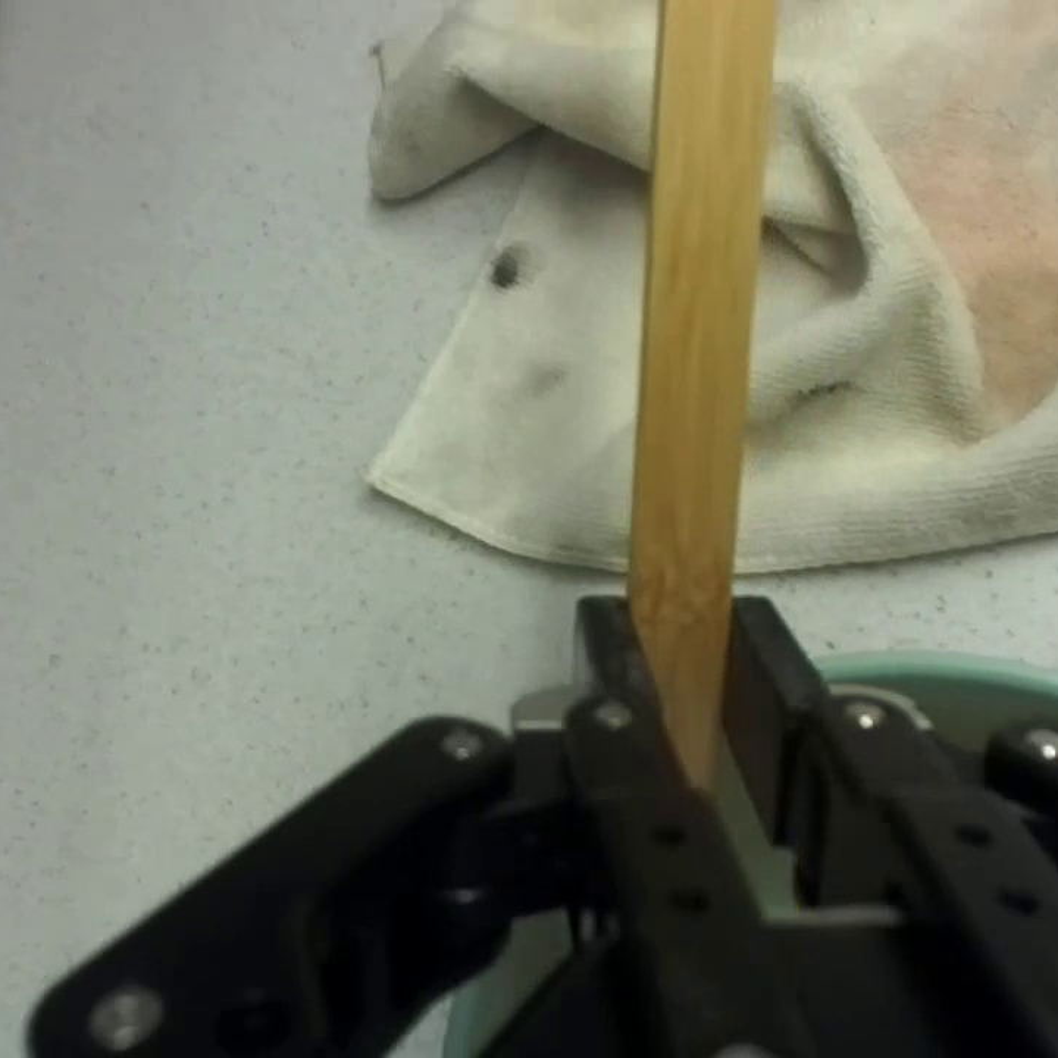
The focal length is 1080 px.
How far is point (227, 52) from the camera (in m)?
0.42
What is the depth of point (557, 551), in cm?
30.7
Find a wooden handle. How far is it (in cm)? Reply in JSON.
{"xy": [692, 629], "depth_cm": 16.6}
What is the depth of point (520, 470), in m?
0.32
